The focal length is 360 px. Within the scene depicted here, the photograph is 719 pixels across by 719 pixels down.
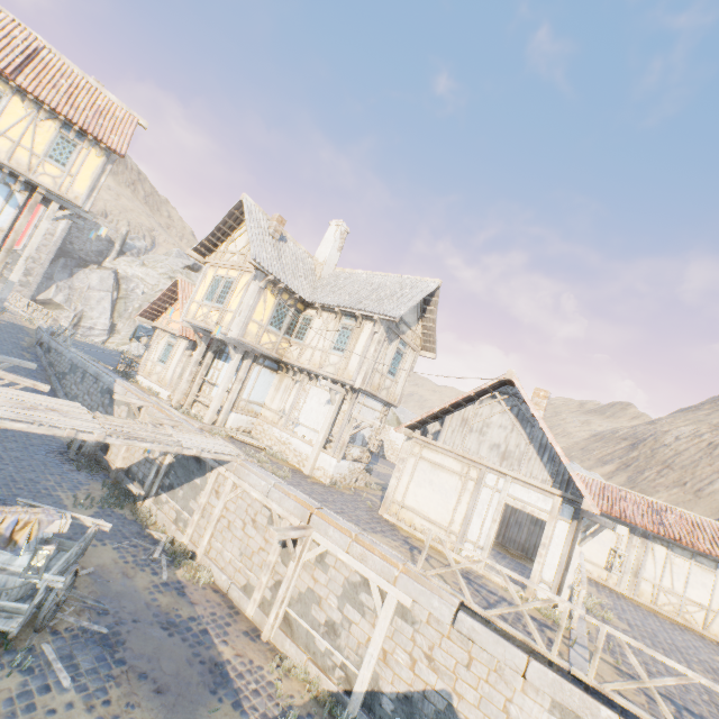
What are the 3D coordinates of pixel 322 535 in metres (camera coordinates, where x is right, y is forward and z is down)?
(-0.98, 9.66, 4.73)

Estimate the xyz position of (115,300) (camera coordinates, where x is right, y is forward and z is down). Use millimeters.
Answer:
(-32519, 47844, -7849)

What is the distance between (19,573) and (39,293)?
165 feet

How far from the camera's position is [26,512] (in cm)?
554

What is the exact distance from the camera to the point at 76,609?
803 cm

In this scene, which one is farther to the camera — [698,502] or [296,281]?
[698,502]

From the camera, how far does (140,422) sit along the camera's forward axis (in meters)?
11.6

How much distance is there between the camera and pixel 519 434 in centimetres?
1133

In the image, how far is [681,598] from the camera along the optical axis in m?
14.9

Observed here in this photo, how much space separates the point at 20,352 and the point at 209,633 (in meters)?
23.8

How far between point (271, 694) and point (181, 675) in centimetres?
196

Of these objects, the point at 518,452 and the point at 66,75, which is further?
the point at 66,75

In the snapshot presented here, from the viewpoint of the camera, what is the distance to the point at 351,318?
15797 millimetres

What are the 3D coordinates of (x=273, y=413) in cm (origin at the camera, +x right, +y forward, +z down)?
(-408, 1705, 258)

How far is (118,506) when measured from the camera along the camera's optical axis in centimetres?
1299

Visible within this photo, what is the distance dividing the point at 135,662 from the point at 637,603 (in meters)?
18.4

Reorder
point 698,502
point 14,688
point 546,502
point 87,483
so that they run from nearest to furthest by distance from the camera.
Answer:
point 14,688, point 546,502, point 87,483, point 698,502

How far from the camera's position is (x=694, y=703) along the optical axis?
7.68 meters

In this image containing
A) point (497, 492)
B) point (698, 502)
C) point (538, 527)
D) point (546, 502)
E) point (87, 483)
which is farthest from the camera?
point (698, 502)

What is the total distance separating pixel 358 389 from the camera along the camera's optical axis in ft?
48.5

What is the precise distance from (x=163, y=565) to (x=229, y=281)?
10872mm

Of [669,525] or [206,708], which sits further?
[669,525]

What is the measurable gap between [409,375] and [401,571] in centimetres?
1043
